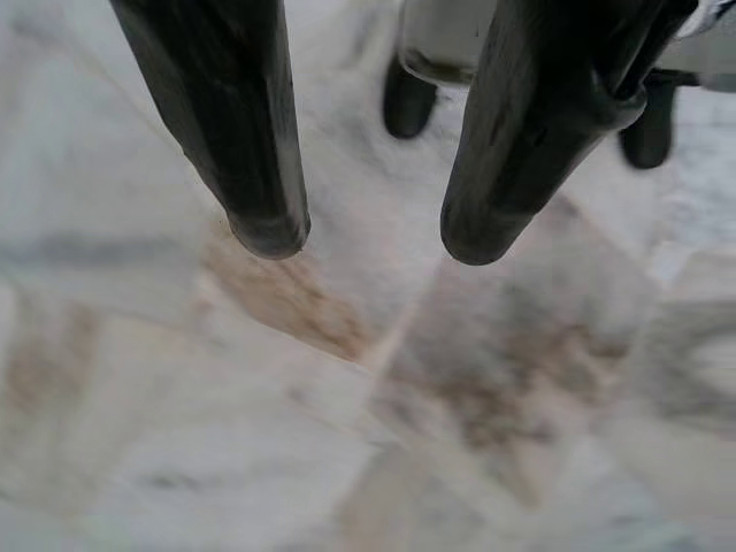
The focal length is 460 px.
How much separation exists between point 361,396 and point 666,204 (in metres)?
0.517

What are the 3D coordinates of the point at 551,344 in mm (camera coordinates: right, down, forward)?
(265, 104, 663)

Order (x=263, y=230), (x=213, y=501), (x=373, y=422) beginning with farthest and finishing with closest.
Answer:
1. (x=213, y=501)
2. (x=373, y=422)
3. (x=263, y=230)

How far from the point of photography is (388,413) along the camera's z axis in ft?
2.233

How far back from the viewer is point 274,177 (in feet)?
0.228

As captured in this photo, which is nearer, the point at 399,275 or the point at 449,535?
the point at 399,275

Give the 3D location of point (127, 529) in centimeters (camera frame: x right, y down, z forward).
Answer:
(-45.8, 48.0, 84.3)

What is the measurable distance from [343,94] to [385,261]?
0.232m

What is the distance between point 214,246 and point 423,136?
1.071ft

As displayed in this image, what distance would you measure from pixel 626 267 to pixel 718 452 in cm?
44.7

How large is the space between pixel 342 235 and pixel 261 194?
1.847ft

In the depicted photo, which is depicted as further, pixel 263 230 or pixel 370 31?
pixel 370 31

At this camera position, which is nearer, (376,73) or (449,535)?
(376,73)

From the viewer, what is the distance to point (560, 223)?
24.99 inches

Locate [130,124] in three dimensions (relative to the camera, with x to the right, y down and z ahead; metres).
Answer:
(-0.326, -0.202, 0.608)

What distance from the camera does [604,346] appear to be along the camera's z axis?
671 millimetres

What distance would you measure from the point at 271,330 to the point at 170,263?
0.559 feet

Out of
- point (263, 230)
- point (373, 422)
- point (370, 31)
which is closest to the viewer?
point (263, 230)

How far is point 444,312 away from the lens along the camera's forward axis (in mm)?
651

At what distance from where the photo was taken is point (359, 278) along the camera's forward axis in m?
0.642

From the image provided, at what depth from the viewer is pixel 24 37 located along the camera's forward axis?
1.930ft

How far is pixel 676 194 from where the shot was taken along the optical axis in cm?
63.3

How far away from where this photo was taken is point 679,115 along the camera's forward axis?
0.617 metres
